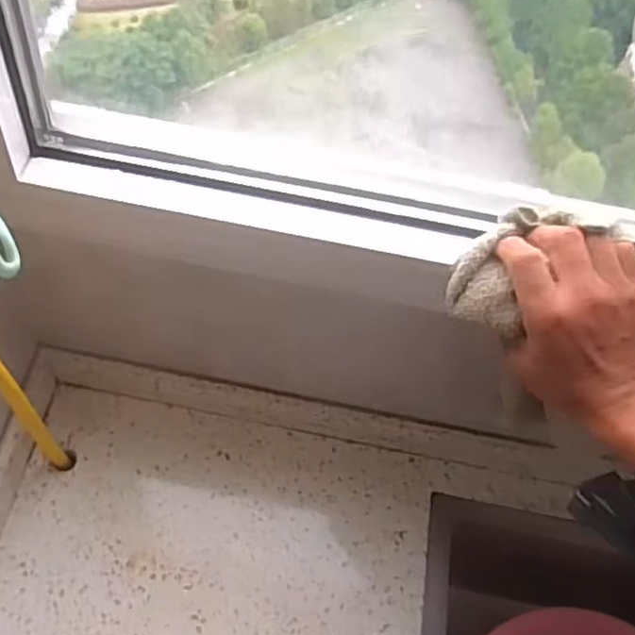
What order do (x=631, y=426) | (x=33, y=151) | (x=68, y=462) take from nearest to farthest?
1. (x=631, y=426)
2. (x=33, y=151)
3. (x=68, y=462)

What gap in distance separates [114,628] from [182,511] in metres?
0.136

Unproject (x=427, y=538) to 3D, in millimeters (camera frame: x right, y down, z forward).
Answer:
(119, 239, 699)

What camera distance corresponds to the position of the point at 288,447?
732 millimetres

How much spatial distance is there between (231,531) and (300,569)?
3.23 inches

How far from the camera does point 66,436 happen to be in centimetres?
69.7

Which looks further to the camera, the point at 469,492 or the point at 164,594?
the point at 469,492

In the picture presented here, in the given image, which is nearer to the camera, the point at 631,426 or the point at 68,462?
the point at 631,426

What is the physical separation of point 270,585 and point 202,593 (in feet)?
0.229

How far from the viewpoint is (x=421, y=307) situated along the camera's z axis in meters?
0.631

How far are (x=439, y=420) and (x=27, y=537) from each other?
0.442 m

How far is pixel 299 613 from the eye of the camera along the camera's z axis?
0.627 m

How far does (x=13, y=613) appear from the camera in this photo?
0.577 meters

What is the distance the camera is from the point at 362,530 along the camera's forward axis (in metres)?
0.693

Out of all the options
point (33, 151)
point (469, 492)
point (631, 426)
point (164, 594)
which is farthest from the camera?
point (469, 492)

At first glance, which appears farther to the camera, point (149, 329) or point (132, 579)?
point (149, 329)

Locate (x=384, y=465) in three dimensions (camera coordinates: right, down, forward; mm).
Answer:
(75, 170, 744)

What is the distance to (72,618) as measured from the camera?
1.916ft

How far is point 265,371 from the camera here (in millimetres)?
704

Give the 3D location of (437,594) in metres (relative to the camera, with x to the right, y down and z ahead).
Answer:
(0.124, 0.287, 0.662)

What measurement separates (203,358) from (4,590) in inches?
12.18

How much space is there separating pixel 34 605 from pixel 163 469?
190 millimetres

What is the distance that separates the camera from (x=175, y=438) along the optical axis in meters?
0.718
